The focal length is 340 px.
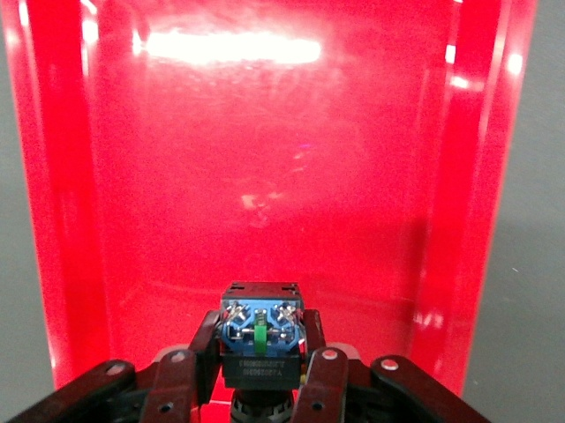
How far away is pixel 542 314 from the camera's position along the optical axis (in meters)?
0.225

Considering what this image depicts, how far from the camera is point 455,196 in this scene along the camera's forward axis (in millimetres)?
194

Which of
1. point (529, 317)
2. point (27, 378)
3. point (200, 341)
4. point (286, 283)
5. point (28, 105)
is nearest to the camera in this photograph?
point (200, 341)

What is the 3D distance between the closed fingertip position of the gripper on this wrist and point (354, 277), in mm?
87

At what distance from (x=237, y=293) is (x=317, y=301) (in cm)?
9.7

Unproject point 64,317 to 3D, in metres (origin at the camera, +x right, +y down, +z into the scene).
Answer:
(-0.144, 0.067, 0.222)

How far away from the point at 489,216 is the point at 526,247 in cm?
5.9

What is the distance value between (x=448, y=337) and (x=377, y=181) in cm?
10.2

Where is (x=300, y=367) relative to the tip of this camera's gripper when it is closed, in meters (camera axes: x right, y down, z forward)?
(0.017, -0.001, -0.027)

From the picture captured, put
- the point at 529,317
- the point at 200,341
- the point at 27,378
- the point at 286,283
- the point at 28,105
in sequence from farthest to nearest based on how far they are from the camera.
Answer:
1. the point at 27,378
2. the point at 529,317
3. the point at 28,105
4. the point at 286,283
5. the point at 200,341

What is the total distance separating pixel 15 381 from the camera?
0.272 metres

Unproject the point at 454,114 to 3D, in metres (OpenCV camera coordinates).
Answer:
(0.097, -0.058, 0.194)

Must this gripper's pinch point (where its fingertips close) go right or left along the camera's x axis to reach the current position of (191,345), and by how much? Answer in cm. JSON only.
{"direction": "left", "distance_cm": 2.5}

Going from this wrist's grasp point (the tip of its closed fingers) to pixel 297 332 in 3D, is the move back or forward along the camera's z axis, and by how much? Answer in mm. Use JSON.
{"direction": "back", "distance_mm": 27}

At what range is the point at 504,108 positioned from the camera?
17.0 cm

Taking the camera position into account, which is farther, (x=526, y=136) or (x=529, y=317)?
(x=529, y=317)

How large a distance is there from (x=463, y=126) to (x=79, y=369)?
0.958 feet

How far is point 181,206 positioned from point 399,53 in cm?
16.2

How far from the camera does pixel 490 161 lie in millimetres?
176

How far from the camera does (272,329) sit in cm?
13.8

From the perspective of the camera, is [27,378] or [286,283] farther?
[27,378]

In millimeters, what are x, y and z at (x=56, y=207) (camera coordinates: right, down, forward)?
(-140, -5, 208)

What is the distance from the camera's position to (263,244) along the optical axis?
0.226m

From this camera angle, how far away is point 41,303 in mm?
254

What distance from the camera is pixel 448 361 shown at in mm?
204

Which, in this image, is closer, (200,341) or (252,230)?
(200,341)

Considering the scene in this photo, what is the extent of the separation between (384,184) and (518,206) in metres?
0.085
